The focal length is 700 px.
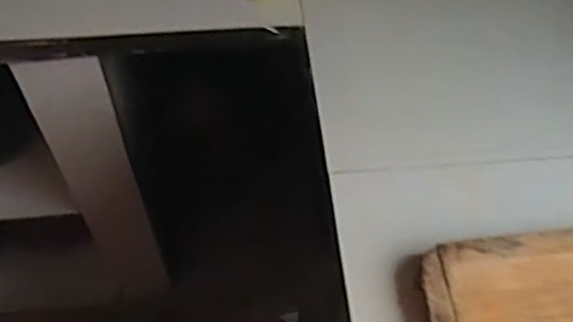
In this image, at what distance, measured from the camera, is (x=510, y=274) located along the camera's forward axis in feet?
1.94

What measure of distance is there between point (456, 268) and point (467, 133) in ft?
0.59

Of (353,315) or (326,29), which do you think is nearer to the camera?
(353,315)

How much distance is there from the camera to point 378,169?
0.68 meters

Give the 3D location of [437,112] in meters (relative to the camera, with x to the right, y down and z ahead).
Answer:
(0.156, -0.050, 0.725)

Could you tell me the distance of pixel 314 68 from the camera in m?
0.74

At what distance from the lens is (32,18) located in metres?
0.83

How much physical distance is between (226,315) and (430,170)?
0.77 metres

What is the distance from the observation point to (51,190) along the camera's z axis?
3.692ft

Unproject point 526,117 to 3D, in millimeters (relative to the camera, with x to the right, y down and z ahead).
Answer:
(251, -46, 735)

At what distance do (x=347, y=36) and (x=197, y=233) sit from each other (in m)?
0.70

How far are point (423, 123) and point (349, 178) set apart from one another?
10.7cm

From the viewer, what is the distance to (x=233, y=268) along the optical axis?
4.466 ft

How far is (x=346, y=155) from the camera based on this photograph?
68.2 cm

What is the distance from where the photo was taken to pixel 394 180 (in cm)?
68.1

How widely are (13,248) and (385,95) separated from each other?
95.2 cm

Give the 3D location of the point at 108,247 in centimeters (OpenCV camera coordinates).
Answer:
(-34.6, 16.8, 137.9)

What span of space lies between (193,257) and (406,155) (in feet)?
2.48

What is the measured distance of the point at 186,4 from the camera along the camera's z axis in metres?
0.80

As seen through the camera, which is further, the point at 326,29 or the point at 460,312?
the point at 326,29
